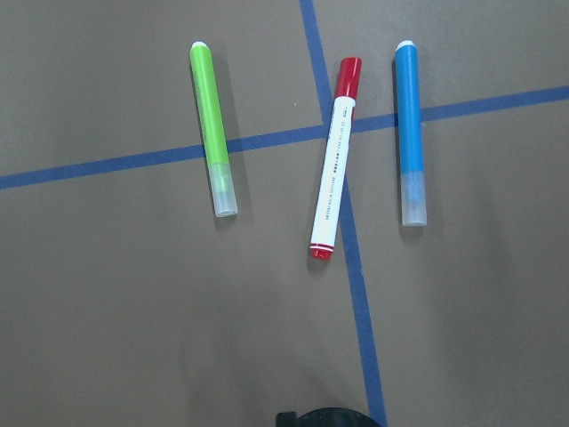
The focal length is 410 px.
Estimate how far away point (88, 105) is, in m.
0.316
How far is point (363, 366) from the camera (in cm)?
26.0
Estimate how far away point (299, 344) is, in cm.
26.6
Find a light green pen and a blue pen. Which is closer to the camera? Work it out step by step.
Light green pen: at (200, 53), depth ≈ 30.2 cm
Blue pen: at (413, 202), depth ≈ 27.0 cm
Compare the depths: 27.0 < 30.2
Closer: blue pen
